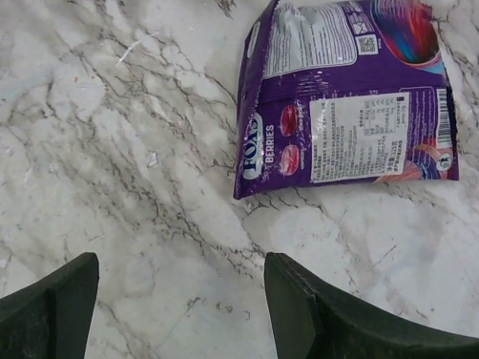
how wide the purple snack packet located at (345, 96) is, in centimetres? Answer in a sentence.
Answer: The real width of the purple snack packet located at (345, 96) is roughly 12.6 centimetres.
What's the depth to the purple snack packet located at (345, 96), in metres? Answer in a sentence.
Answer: The estimated depth of the purple snack packet located at (345, 96) from the camera is 0.215 metres.
